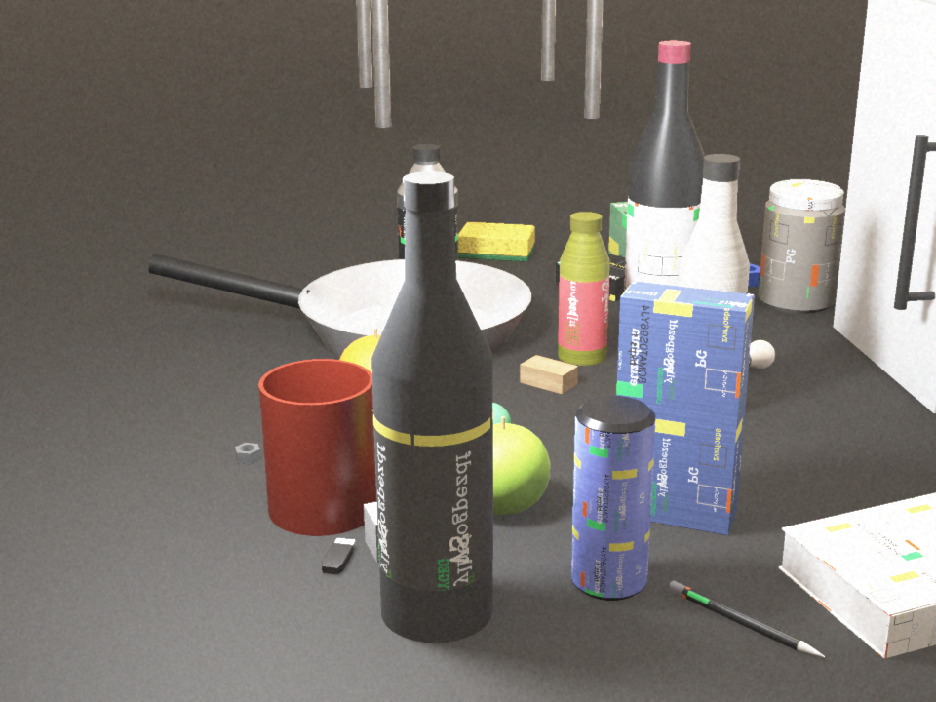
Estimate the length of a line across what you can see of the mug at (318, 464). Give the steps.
True size ≈ 13.7 cm
Edges: (314, 360), (321, 535)
Size in pixels = √((321 − 314)² + (535 − 360)²) = 175 px
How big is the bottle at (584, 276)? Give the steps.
True size ≈ 15.0 cm
Edges: (582, 364), (586, 212)
Size in pixels = √((586 − 582)² + (364 − 212)²) = 152 px
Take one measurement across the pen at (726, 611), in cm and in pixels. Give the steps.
True size ≈ 11.7 cm
Edges: (669, 584), (824, 657)
Size in pixels = √((824 − 669)² + (657 − 584)²) = 171 px
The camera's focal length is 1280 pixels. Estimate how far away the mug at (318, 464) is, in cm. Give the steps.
Depth = focal length × true size ÷ size in pixels = 1280 × 13.7 ÷ 175 = 100.2 cm
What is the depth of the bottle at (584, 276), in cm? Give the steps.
Depth = focal length × true size ÷ size in pixels = 1280 × 15.0 ÷ 152 = 126.3 cm
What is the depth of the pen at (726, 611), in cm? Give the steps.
Depth = focal length × true size ÷ size in pixels = 1280 × 11.7 ÷ 171 = 87.6 cm
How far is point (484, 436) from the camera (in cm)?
79.9
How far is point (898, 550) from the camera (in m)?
0.88
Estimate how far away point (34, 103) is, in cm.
248.7
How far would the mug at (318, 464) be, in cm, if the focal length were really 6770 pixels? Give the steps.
Depth = focal length × true size ÷ size in pixels = 6770 × 13.7 ÷ 175 = 530.0 cm
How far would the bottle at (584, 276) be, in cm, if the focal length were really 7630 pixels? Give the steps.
Depth = focal length × true size ÷ size in pixels = 7630 × 15.0 ÷ 152 = 753.0 cm
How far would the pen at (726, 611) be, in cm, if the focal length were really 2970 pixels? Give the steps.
Depth = focal length × true size ÷ size in pixels = 2970 × 11.7 ÷ 171 = 203.2 cm
